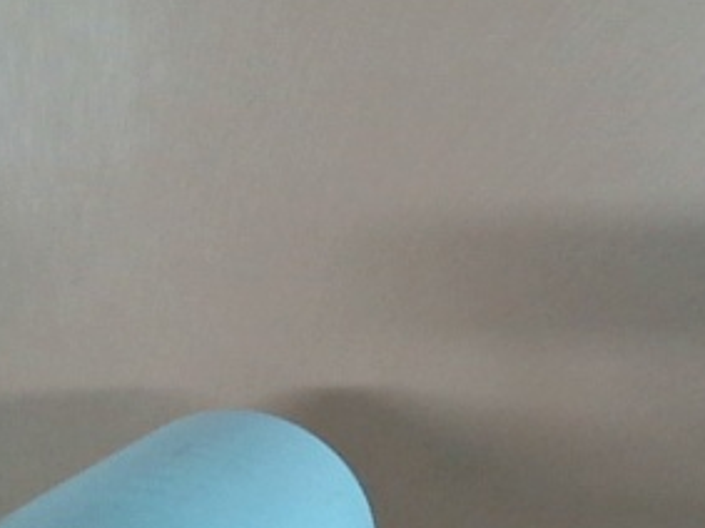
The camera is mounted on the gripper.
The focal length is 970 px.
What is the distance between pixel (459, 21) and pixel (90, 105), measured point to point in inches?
about 3.5 inches
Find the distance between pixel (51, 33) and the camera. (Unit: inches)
about 9.3 inches
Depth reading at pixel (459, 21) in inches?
about 9.3 inches
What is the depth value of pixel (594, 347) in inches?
about 9.7 inches
